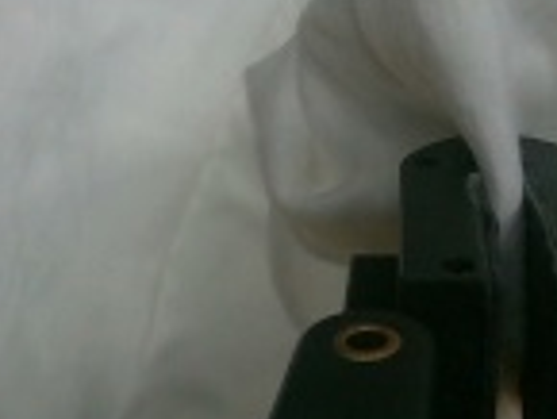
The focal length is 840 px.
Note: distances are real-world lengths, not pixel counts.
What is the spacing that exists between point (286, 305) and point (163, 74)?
0.066 metres

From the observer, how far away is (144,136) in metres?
0.205

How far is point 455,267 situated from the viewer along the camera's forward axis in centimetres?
8.2

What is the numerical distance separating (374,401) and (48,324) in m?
0.135

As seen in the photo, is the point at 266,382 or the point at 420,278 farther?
the point at 266,382

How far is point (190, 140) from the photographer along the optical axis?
0.205m

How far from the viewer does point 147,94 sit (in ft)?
0.688

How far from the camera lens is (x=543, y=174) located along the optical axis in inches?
3.69

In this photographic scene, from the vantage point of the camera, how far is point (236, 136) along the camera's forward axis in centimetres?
20.6

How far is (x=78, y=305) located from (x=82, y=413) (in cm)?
2.3

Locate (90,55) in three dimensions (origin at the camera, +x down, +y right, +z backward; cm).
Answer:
(-3.8, -4.5, -21.3)

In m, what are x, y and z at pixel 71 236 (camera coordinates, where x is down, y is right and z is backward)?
(0.006, -0.045, -0.196)

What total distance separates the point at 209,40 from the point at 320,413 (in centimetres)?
16.3

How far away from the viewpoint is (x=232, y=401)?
18.6cm

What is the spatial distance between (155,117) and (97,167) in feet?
0.059

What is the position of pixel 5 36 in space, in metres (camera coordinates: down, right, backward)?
(-0.042, -0.065, -0.214)

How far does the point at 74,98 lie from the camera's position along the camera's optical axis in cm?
20.8

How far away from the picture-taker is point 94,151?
20.3 centimetres
